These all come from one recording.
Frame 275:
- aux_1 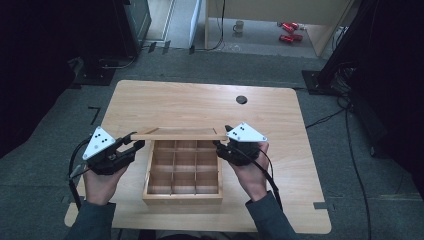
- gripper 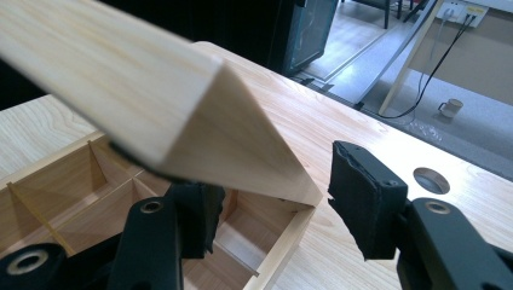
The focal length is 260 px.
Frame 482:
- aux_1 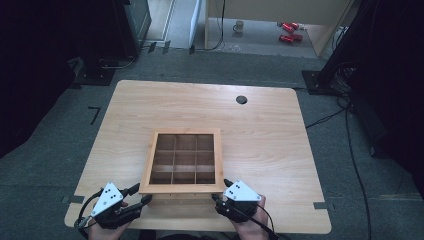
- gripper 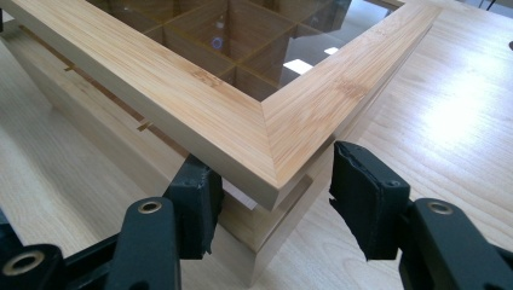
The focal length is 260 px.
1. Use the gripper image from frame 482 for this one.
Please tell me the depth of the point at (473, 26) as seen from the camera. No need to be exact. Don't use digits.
fifteen inches
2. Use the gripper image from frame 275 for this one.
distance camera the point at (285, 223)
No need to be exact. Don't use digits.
ten inches
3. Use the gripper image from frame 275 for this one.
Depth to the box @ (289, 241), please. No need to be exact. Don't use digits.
eight inches
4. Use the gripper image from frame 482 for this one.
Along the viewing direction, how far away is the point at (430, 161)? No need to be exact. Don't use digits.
nine inches
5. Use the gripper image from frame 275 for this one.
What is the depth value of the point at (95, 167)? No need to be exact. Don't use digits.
eleven inches
